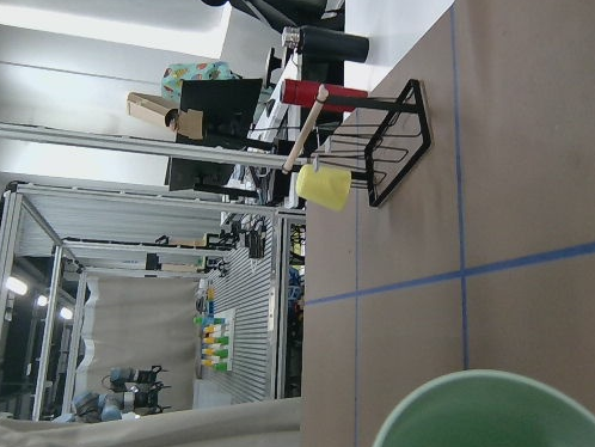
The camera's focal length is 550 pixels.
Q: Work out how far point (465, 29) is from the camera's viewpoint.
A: The camera is separated from point (465, 29) by 768 mm.
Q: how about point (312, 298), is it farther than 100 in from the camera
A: No
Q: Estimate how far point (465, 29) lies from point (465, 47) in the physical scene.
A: As the crow flies, point (465, 47) to point (465, 29) is 27 mm.
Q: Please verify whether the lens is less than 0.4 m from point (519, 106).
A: No
